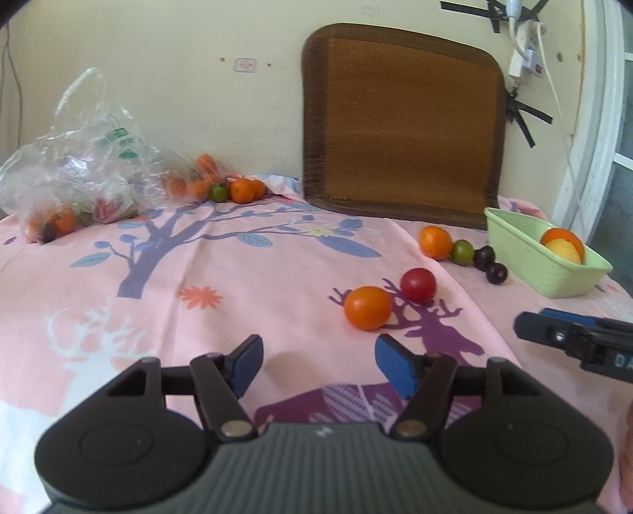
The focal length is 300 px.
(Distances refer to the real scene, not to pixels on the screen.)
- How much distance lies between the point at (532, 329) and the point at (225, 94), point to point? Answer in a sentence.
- I get 20 inches.
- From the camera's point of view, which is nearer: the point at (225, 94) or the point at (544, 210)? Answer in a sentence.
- The point at (225, 94) is closer to the camera.
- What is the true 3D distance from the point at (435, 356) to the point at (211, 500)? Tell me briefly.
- Roughly 4 inches in a straight line.
